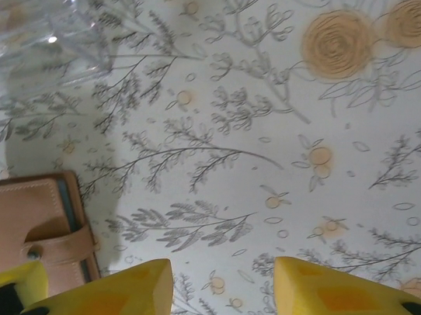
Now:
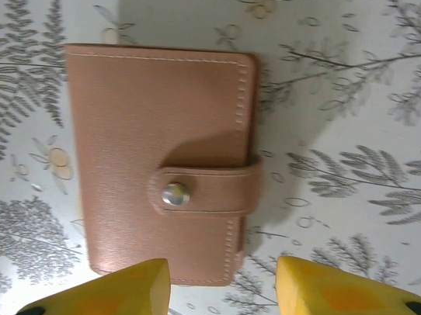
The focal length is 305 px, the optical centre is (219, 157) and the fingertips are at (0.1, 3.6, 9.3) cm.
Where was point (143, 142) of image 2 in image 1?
[13, 231]
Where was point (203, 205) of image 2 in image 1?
[50, 260]
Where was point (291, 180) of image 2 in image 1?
[112, 235]
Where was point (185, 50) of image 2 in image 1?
[22, 182]
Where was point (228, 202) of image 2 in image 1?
[63, 256]
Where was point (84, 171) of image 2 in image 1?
out of view
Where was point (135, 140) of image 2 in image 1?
[9, 230]
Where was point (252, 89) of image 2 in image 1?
[61, 193]
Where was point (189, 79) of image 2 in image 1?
[27, 195]
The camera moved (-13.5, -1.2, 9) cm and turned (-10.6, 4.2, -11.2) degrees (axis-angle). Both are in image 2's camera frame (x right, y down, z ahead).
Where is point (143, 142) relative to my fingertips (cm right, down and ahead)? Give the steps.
Match in image 1: (13, 231)
Lens distortion: small
With the camera's turn undone = (13, 231) rotated by (10.6, -4.2, 11.2) degrees = (-23, 131)
Shift in x = -23 - 143 = -166 px
Pixels from centre = -23 - 219 = -242 px
Depth = (focal length × move right - pixels from centre × move ahead) / shift = (305 × (-13.5) - (-242) × 9) / (-166) = (-4117.5 - (-2178)) / (-166) = -1939.5 / (-166) = 11.7 cm
Right of the camera = (x - centre x) × depth / focal length = (143 - 219) × 11.7 / 305 = -2.9 cm
Down from the camera = (y - centre y) × depth / focal length = (142 - 157) × 11.7 / 305 = -0.6 cm
Offset = (right, down, depth) - fingertips = (-2.9, -0.6, 11.7) - (0.1, 3.6, 9.3) = (-3.0, -4.2, 2.4) cm
Is that point where the fingertips would close? no
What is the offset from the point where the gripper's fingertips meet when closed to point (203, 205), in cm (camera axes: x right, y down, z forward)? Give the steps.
Match in image 1: (50, 260)
Lens distortion: small
With the camera's turn undone = (50, 260) rotated by (10.6, -4.2, 11.2) degrees = (14, 167)
Shift in x = 14 - 203 = -189 px
Pixels from centre = 14 - 219 = -205 px
Depth = (focal length × move right - pixels from centre × move ahead) / shift = (305 × (-13.5) - (-205) × 9) / (-189) = (-4117.5 - (-1845)) / (-189) = -2272.5 / (-189) = 12.0 cm
Right of the camera = (x - centre x) × depth / focal length = (203 - 219) × 12.0 / 305 = -0.6 cm
Down from the camera = (y - centre y) × depth / focal length = (205 - 157) × 12.0 / 305 = 1.9 cm
Offset = (right, down, depth) - fingertips = (-0.6, 1.9, 12.0) - (0.1, 3.6, 9.3) = (-0.7, -1.7, 2.7) cm
Is that point where the fingertips would close? no
